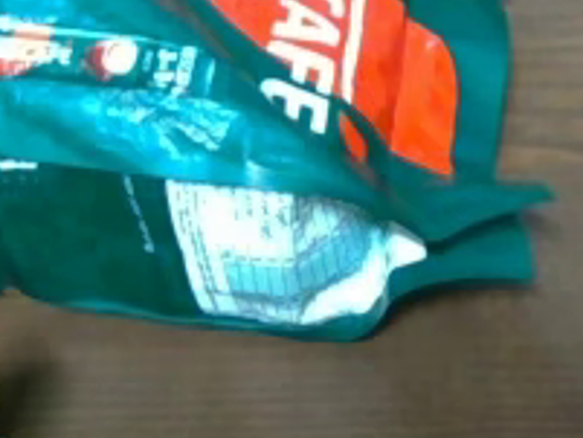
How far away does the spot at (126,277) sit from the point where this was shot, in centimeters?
28.5 cm
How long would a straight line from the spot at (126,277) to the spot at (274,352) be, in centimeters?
4.8 cm
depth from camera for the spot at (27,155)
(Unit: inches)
9.9 in
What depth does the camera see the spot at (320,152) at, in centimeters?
24.5 cm
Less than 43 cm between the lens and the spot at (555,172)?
Yes
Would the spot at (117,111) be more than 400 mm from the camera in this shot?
No
